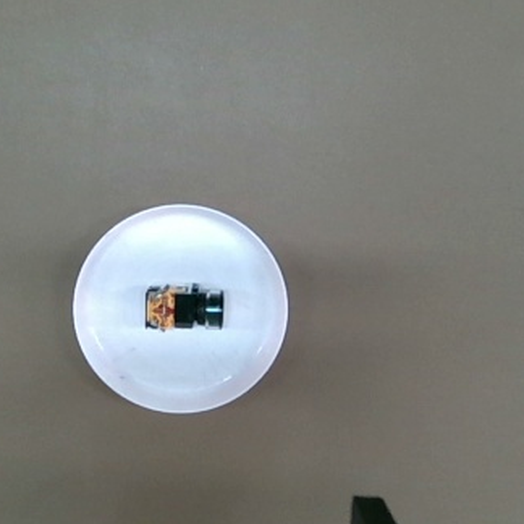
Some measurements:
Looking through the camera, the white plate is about 552 millimetres away.
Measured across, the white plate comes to 186 millimetres.
